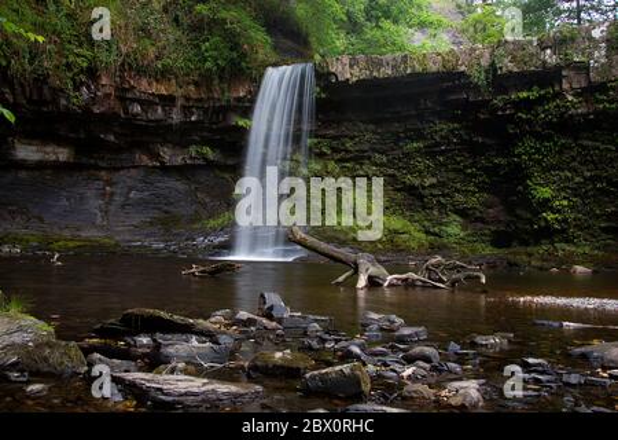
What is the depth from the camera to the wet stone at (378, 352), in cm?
517.6
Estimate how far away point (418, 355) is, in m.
4.883
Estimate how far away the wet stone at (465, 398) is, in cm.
371.3
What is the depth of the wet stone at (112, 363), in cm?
437.5
